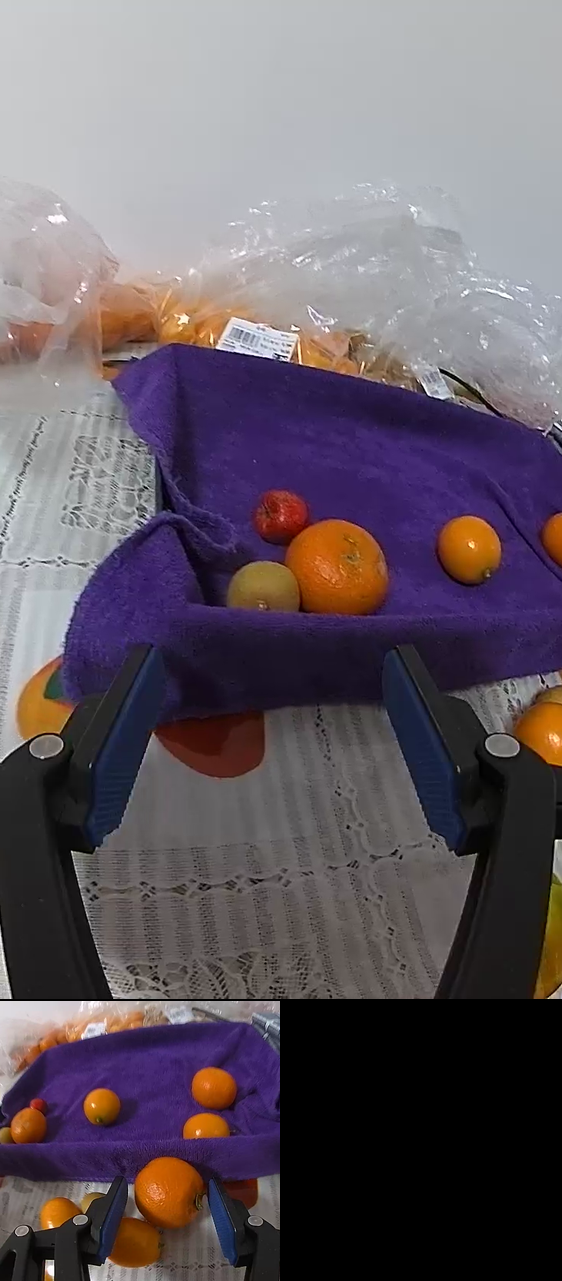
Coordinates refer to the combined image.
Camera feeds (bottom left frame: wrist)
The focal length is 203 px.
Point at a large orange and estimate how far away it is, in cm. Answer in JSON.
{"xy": [167, 1191], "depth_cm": 10.0}
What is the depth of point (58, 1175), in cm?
14.8
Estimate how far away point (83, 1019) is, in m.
0.34
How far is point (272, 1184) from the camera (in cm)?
13.0
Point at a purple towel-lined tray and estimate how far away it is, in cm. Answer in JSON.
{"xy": [152, 1092], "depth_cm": 20.8}
